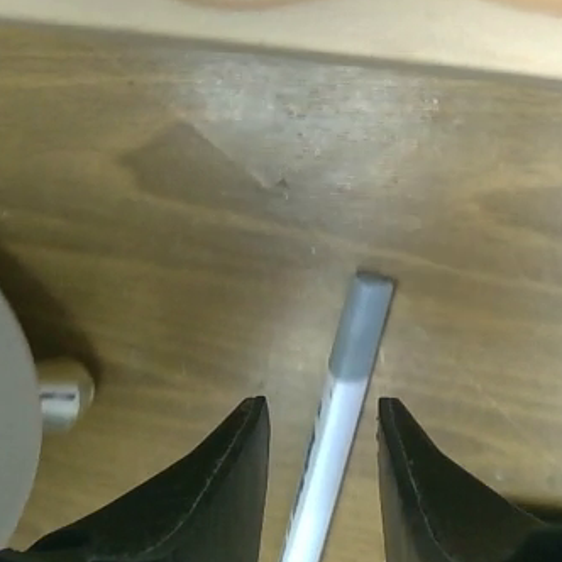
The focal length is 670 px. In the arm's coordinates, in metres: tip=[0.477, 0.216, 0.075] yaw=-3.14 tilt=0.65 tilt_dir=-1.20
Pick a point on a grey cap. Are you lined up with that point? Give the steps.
Grey cap: at (364, 315)
Spot straight below the gripper: (369, 351)
Gap right in the picture ~ -0.001 m
Gap up in the picture ~ 0.011 m
Picture right, in the arm's axes = (cos(yaw), sin(yaw)) = (cos(-3.14), sin(-3.14)) = (-1.000, -0.002)
Picture up, in the arm's axes = (-sin(yaw), cos(yaw)) = (0.002, -1.000)
Move = gap right * picture right + gap up * picture up = -0.001 * (-1.000, -0.002) + 0.011 * (0.002, -1.000) = (0.001, -0.011) m
New position = tip + move = (0.477, 0.216) + (0.001, -0.011) = (0.478, 0.205) m
Distance to move = sqrt(0.001**2 + (-0.011)**2) = 0.011 m
Lined up (within 0.02 m)? 0.011 < 0.02, so yes
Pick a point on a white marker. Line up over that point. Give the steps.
White marker: at (352, 358)
Spot straight below the gripper: (369, 351)
Gap right in the picture ~ -0.005 m
Gap up in the picture ~ -0.002 m
Picture right, in the arm's axes = (cos(yaw), sin(yaw)) = (cos(-3.14), sin(-3.14)) = (-1.000, -0.002)
Picture up, in the arm's axes = (-sin(yaw), cos(yaw)) = (0.002, -1.000)
Move = gap right * picture right + gap up * picture up = -0.005 * (-1.000, -0.002) + (-0.002) * (0.002, -1.000) = (0.005, 0.002) m
New position = tip + move = (0.477, 0.216) + (0.005, 0.002) = (0.482, 0.218) m
Distance to move = sqrt(0.005**2 + 0.002**2) = 0.005 m
Already lined up (within 0.02 m)? 0.005 < 0.02, so yes
